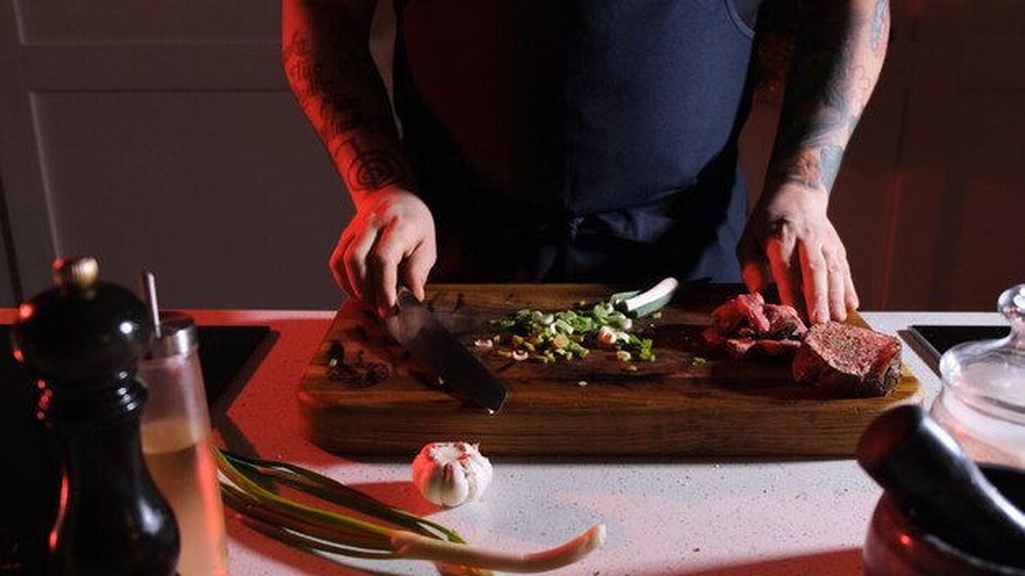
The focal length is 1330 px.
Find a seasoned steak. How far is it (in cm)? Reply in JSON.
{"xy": [848, 360], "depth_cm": 127.7}
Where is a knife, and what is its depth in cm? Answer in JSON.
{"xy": [444, 352], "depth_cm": 133.7}
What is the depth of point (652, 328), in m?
1.46
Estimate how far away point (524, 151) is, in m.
1.66
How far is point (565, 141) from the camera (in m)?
1.63
